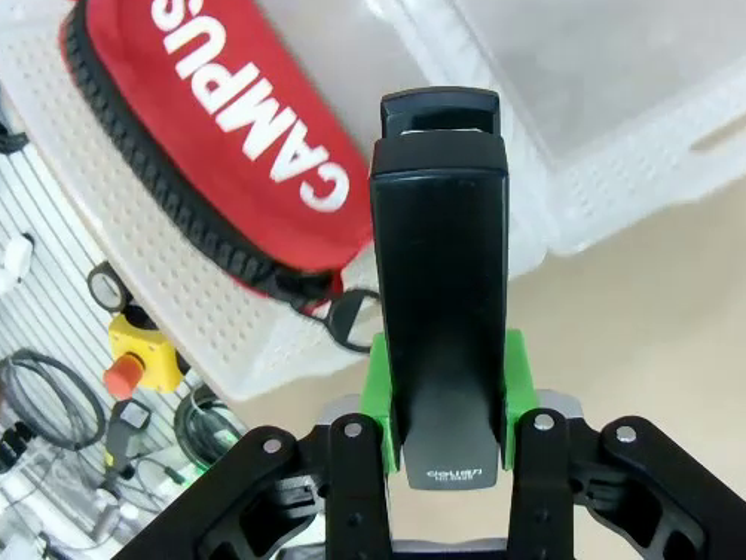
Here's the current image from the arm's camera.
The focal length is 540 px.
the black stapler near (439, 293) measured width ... 2.5 centimeters.
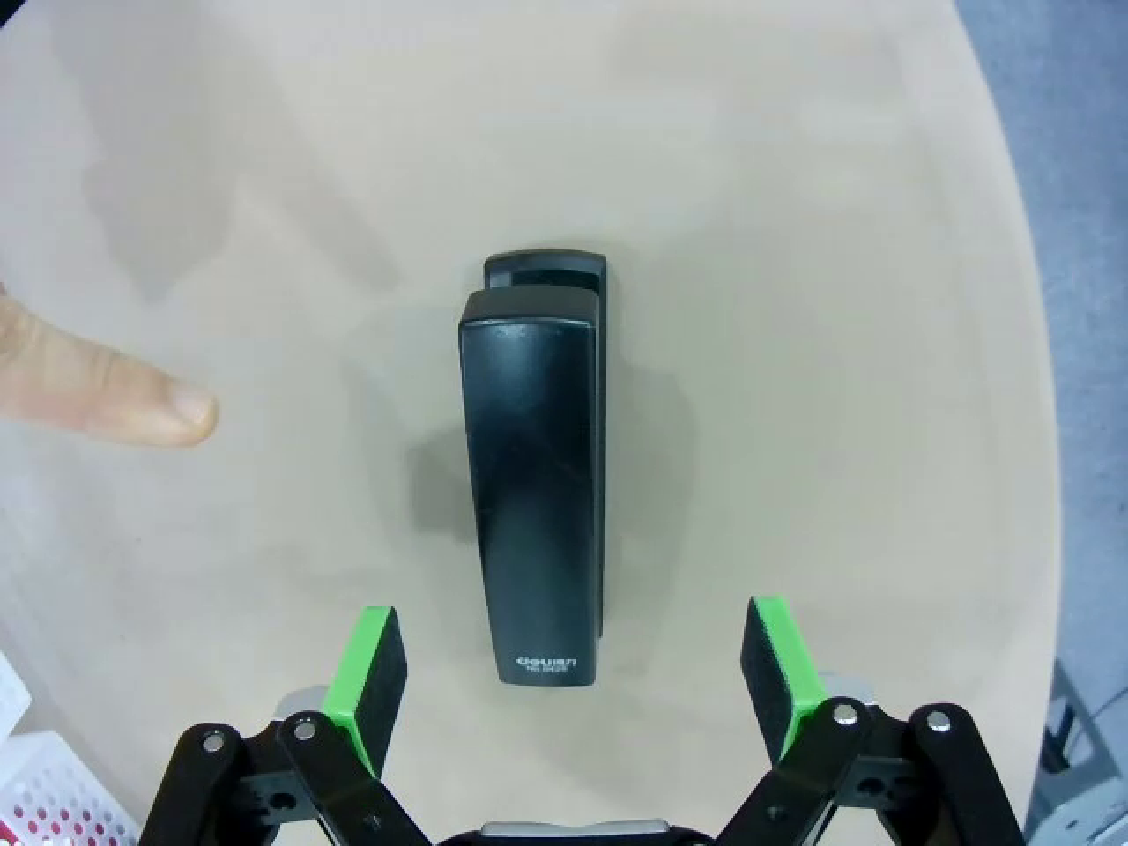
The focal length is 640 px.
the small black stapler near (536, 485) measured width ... 2.9 centimeters.
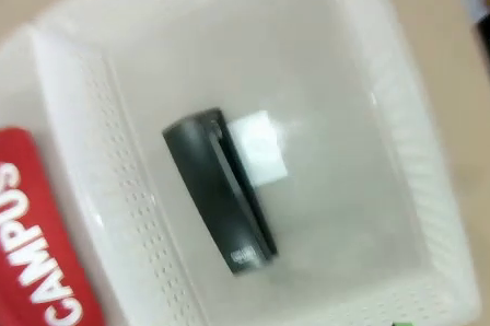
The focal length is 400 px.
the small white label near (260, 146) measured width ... 3.3 centimeters.
